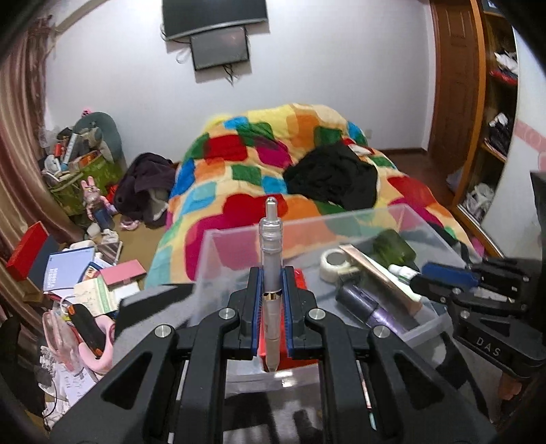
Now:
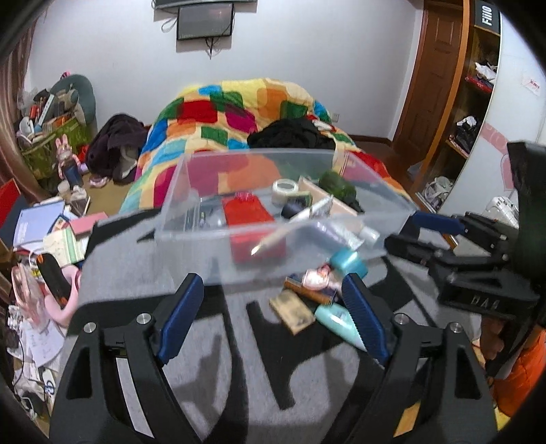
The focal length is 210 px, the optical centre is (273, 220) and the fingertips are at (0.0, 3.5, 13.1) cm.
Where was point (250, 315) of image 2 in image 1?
[298, 424]
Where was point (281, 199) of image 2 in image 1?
[331, 277]
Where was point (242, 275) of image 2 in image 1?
[289, 386]
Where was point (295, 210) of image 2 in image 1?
[352, 295]
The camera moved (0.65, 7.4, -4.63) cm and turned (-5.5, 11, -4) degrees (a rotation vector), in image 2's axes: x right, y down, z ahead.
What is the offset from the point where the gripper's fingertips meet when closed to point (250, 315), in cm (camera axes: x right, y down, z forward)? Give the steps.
In image 1: (298, 424)
Lens distortion: too large to triangulate
Depth by eye ~ 17.3 cm
Right of the camera ~ -2.0 cm
Down from the camera ~ 8.4 cm
Offset = (right, down, depth) - fingertips = (-2.0, 8.4, 17.3) - (0.0, 3.5, 13.1) = (-2.0, 4.9, 4.2) cm
Between the fingers? no
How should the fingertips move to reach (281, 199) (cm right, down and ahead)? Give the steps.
In image 1: (331, 277)
Lens distortion: small
Without the rotation = (331, 277) rotated by (5.5, -11, 4) degrees = (285, 257)
Parallax in y = 257 - 199 = 58 px
Pixels from centre = 257 - 220 = 37 px
Depth = (focal length * move down - pixels from centre * move ahead) / parallax = (210 * 7.4 - 37 * (-4.63)) / 58 = (1554 - (-171.31)) / 58 = 1725.31 / 58 = 29.7 cm
Right of the camera = (x - centre x) * depth / focal length = (281 - 273) * 29.7 / 210 = 1.1 cm
Down from the camera = (y - centre y) * depth / focal length = (199 - 220) * 29.7 / 210 = -3.0 cm
Offset = (right, down, depth) - fingertips = (1.1, -3.0, 29.7) - (0.0, 3.5, 13.1) = (1.1, -6.5, 16.6) cm
Between the fingers? no
